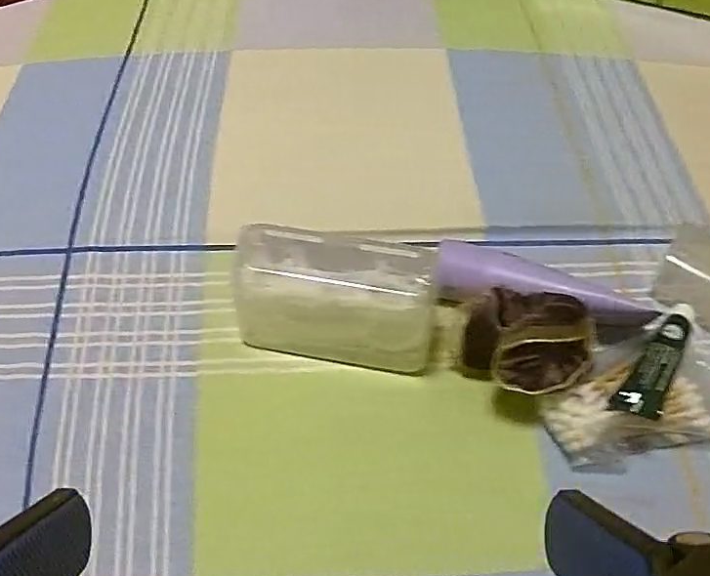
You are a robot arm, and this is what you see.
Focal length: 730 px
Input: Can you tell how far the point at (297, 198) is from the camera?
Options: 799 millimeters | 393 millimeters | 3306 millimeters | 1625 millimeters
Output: 393 millimeters
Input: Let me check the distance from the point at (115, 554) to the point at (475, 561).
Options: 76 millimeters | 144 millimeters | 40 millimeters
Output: 144 millimeters
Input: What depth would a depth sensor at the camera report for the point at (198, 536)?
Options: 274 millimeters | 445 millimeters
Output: 274 millimeters
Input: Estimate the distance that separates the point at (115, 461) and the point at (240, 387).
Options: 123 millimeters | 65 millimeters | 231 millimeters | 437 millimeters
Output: 65 millimeters
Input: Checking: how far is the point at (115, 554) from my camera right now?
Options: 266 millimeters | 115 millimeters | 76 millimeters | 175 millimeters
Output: 266 millimeters
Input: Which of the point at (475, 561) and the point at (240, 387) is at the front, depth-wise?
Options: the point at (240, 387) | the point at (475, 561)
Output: the point at (475, 561)
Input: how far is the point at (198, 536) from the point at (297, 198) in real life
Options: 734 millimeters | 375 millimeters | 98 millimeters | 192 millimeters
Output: 192 millimeters
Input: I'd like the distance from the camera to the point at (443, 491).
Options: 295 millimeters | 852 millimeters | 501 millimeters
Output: 295 millimeters
